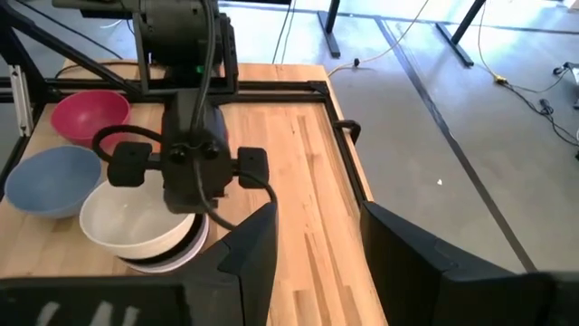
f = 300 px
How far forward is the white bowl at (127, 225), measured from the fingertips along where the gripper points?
10.5 in
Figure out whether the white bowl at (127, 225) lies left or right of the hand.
left
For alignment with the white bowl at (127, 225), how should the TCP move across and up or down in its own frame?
10.0 in to the left / 7.0 in down
